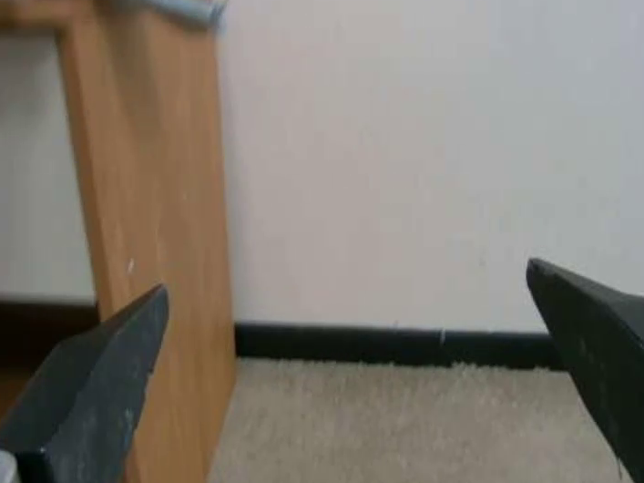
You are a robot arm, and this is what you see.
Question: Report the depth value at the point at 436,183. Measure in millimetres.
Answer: Looks like 709 millimetres.

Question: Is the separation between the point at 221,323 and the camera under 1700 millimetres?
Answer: yes

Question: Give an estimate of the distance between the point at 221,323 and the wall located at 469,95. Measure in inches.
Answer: Straight line: 17.7 inches.

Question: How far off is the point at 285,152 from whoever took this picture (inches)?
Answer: Close to 27.2 inches.

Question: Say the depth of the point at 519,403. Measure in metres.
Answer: Estimated at 0.758 metres.

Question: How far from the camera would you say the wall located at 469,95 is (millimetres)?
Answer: Estimated at 661 millimetres.

